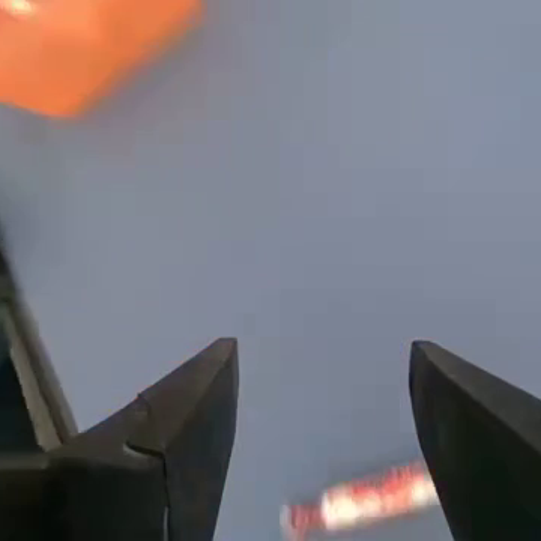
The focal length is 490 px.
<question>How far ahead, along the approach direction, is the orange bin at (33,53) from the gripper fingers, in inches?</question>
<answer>5.2 in</answer>
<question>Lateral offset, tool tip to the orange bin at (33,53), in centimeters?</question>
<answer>Left by 11.8 cm</answer>
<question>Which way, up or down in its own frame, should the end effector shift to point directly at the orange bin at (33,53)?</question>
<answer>Up</answer>
